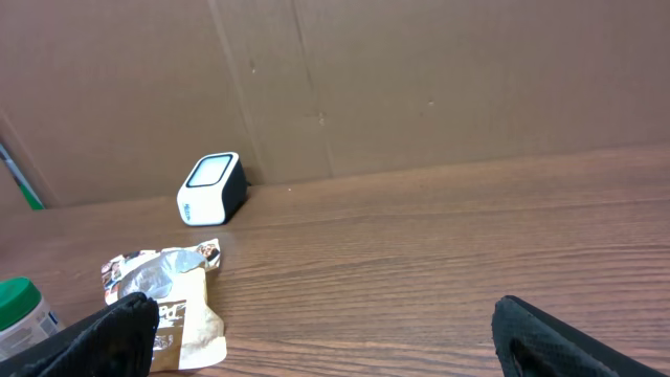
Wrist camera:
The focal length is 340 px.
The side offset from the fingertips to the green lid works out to 32 cm to the left.
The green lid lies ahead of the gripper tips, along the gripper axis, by 19 cm.
